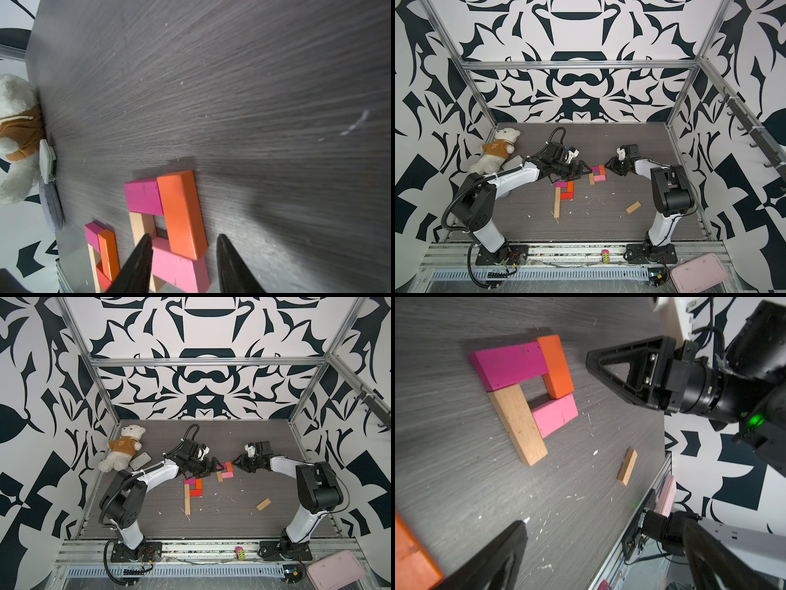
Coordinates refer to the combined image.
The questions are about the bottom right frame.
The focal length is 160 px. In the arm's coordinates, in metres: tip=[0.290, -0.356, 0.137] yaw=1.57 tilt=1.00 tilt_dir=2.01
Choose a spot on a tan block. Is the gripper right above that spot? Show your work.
Tan block: pixel (518, 424)
Where the gripper would land: (503, 484)
Error right in the picture ≈ 0.010 m
Error up in the picture ≈ 0.057 m
Picture right, in the arm's axes = (cos(yaw), sin(yaw)) = (cos(1.57), sin(1.57)) = (0.001, 1.000)
Picture up, in the arm's axes = (-sin(yaw), cos(yaw)) = (-1.000, 0.001)
Move = error right × picture right + error up × picture up = 0.010 × (0.001, 1.000) + 0.057 × (-1.000, 0.001) = (-0.057, 0.010) m
Target = tip + move = (0.290, -0.356) + (-0.057, 0.010) = (0.233, -0.346) m
Length of the move = √((-0.057)² + 0.010²) = 0.058 m
Lined up (within 0.02 m)? 0.058 ≥ 0.02, so no
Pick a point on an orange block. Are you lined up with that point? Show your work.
Orange block: pixel (556, 365)
Where the gripper would land: (503, 484)
Error right in the picture ≈ 0.055 m
Error up in the picture ≈ 0.118 m
Picture right, in the arm's axes = (cos(yaw), sin(yaw)) = (cos(1.57), sin(1.57)) = (0.001, 1.000)
Picture up, in the arm's axes = (-sin(yaw), cos(yaw)) = (-1.000, 0.001)
Move = error right × picture right + error up × picture up = 0.055 × (0.001, 1.000) + 0.118 × (-1.000, 0.001) = (-0.118, 0.055) m
Target = tip + move = (0.290, -0.356) + (-0.118, 0.055) = (0.172, -0.301) m
Length of the move = √((-0.118)² + 0.055²) = 0.130 m
Lined up (within 0.02 m)? 0.130 ≥ 0.02, so no
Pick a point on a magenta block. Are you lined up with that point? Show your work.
Magenta block: pixel (511, 365)
Where the gripper would land: (503, 484)
Error right in the picture ≈ 0.005 m
Error up in the picture ≈ 0.106 m
Picture right, in the arm's axes = (cos(yaw), sin(yaw)) = (cos(1.57), sin(1.57)) = (0.001, 1.000)
Picture up, in the arm's axes = (-sin(yaw), cos(yaw)) = (-1.000, 0.001)
Move = error right × picture right + error up × picture up = 0.005 × (0.001, 1.000) + 0.106 × (-1.000, 0.001) = (-0.106, 0.005) m
Target = tip + move = (0.290, -0.356) + (-0.106, 0.005) = (0.184, -0.351) m
Length of the move = √((-0.106)² + 0.005²) = 0.106 m
Lined up (within 0.02 m)? 0.106 ≥ 0.02, so no
